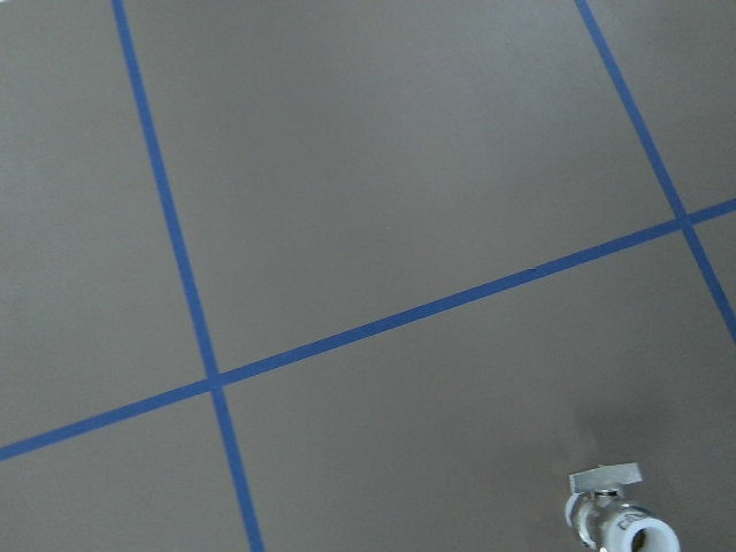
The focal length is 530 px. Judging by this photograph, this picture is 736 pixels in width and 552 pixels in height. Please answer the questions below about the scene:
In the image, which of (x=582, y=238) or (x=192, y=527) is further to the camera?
(x=582, y=238)

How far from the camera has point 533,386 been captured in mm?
422

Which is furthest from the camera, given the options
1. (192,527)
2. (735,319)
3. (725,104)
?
(725,104)

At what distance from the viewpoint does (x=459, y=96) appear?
0.467 metres

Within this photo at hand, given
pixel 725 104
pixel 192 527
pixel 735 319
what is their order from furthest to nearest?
pixel 725 104 → pixel 735 319 → pixel 192 527

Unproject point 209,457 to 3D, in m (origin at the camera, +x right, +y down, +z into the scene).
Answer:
(-0.122, 0.138, 0.412)

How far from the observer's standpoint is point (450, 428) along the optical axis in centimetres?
41.6

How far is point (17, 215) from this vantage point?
448 mm

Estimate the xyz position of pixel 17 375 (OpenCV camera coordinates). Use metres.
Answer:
(-0.279, 0.078, 0.424)

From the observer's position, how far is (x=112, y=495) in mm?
407

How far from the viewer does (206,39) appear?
479 mm

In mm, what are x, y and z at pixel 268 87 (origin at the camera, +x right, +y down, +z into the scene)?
(-88, -167, 469)

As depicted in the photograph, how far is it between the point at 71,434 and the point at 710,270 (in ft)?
1.734

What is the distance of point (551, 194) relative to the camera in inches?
17.73

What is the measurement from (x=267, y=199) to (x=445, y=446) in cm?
24.7

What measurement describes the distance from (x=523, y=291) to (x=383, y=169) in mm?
155

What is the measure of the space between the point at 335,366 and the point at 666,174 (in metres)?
0.323

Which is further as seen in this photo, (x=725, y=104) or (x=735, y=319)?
(x=725, y=104)

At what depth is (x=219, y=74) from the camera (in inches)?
18.60

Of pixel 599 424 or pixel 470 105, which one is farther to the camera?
pixel 470 105

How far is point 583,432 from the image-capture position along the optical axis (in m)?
0.415

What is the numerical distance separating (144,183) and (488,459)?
1.184 feet

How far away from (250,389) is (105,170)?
225mm
